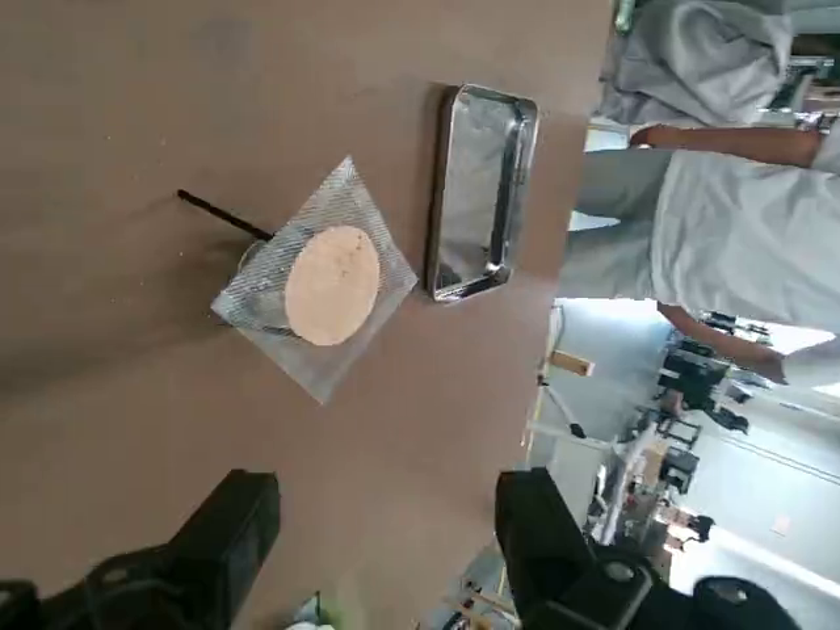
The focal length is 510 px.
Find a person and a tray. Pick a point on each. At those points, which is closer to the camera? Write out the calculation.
Person: at (734, 197), depth ~ 109.3 cm
Tray: at (483, 189), depth ~ 68.4 cm
Depths: 68.4 < 109.3
Answer: tray
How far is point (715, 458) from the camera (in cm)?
593.9
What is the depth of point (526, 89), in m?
0.693
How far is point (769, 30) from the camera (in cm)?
142.9
